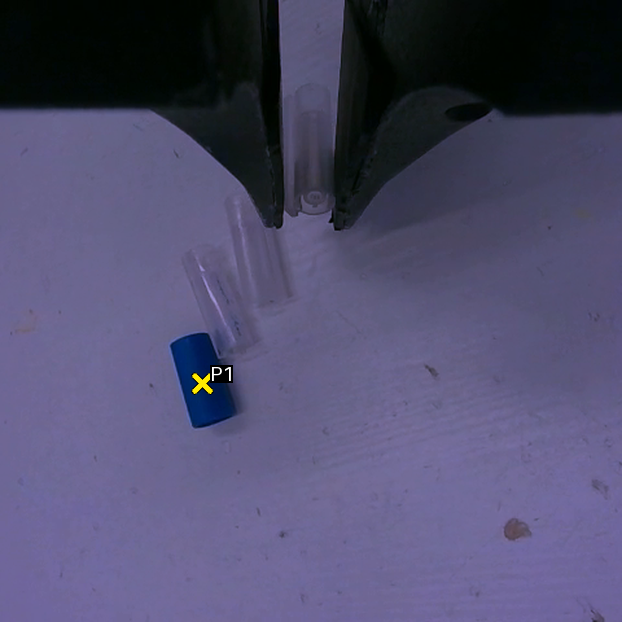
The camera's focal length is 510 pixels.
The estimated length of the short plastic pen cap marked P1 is 3 centimetres.
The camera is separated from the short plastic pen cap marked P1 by 17 centimetres.
